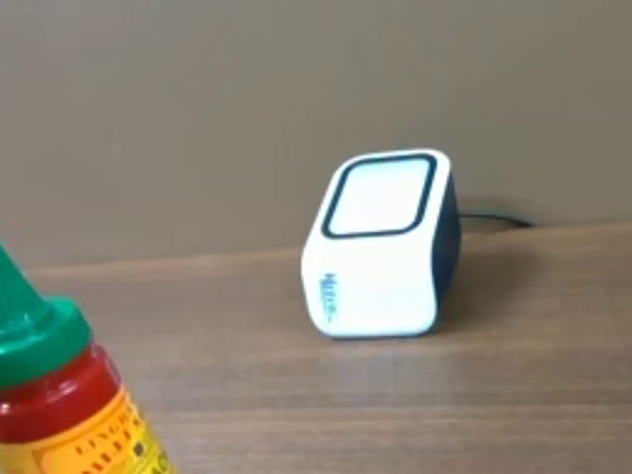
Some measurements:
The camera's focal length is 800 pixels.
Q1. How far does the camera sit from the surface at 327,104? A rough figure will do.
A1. 25 inches

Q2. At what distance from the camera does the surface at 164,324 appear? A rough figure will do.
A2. 25 inches

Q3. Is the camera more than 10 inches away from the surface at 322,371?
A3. Yes

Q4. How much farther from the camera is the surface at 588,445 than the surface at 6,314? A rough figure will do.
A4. 4 inches

